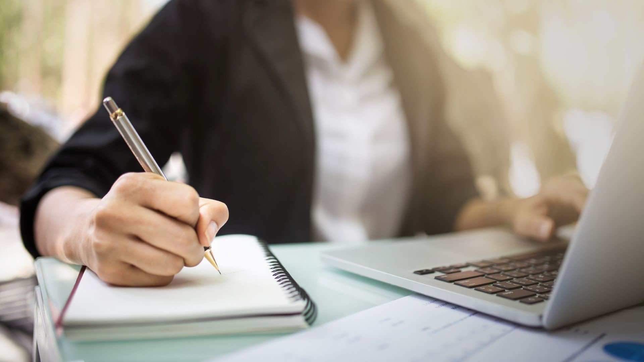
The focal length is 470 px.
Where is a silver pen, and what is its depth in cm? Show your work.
Position in the image: (140, 152)
Endpoints: (105, 98), (220, 273)
Size in pixels = √((220 - 105)² + (273 - 98)²) = 209 px
True size ≈ 14.2 cm
Depth = focal length × true size / size in pixels = 470 × 14.2 / 209 = 31.9 cm
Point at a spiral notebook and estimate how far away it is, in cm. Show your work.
Position in the image: (195, 299)
Endpoints: (62, 320), (299, 287)
Size in pixels = √((299 - 62)² + (320 - 287)²) = 239 px
True size ≈ 13.7 cm
Depth = focal length × true size / size in pixels = 470 × 13.7 / 239 = 26.9 cm
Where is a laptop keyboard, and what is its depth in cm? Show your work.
Position in the image: (506, 276)
Endpoints: (415, 273), (556, 274)
Size in pixels = √((556 - 415)² + (274 - 273)²) = 141 px
True size ≈ 10.6 cm
Depth = focal length × true size / size in pixels = 470 × 10.6 / 141 = 35.3 cm
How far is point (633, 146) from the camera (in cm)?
26.3
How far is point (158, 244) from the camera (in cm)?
28.2
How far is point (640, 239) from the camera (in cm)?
30.2
